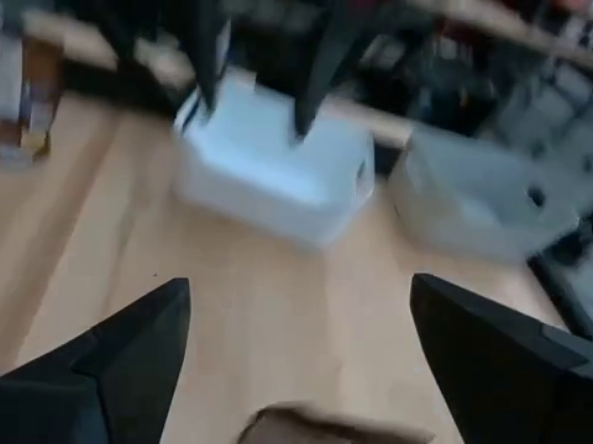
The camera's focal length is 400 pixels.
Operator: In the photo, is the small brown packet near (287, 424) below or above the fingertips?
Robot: The small brown packet near (287, 424) appears below the fingertips in the photo.
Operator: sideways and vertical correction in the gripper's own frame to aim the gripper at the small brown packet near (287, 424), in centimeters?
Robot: It's 1.0cm to the right and 18.0cm down in the gripper's frame.
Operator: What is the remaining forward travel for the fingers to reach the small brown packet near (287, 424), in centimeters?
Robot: About 12.2cm, forward only.
